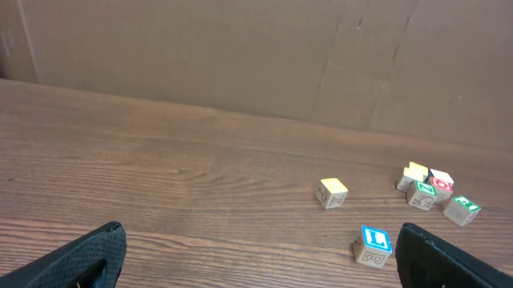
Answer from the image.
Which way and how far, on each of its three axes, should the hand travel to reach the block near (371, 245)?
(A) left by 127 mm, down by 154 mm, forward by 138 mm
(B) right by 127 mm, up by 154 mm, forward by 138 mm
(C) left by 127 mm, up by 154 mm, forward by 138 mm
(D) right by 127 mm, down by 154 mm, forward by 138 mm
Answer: D
